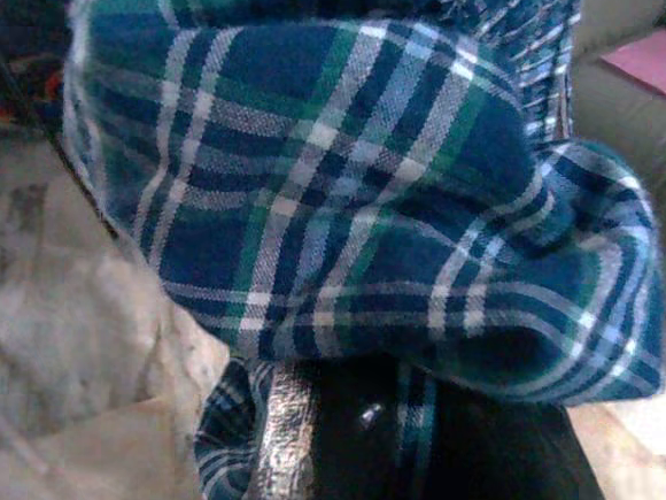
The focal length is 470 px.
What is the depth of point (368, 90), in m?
0.055
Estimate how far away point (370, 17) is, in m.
0.059
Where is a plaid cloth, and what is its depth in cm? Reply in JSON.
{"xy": [320, 137], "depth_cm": 5.6}
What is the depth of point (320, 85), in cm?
5.5
